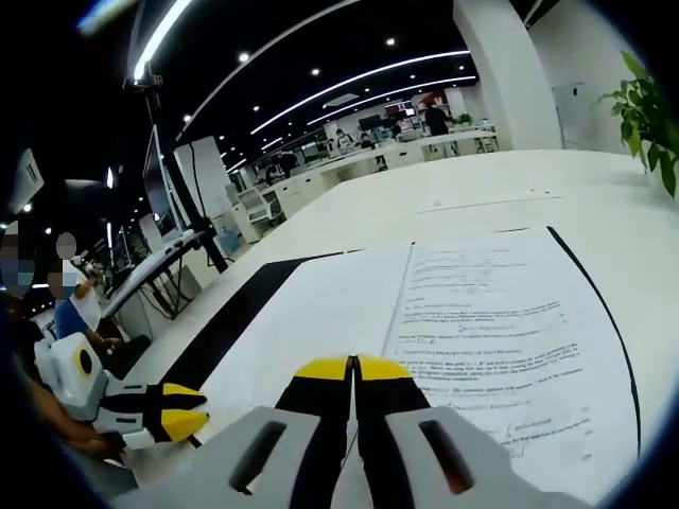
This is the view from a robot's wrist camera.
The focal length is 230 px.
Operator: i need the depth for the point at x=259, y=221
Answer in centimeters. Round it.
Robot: 304 centimeters
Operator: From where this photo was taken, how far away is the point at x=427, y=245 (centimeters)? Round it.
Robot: 26 centimeters
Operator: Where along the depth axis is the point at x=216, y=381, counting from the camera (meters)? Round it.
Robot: 0.18 meters
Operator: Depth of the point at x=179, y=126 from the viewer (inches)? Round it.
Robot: 106 inches
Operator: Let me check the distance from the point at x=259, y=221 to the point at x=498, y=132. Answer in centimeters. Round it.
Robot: 346 centimeters
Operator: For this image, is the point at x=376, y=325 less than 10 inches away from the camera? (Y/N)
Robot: Y
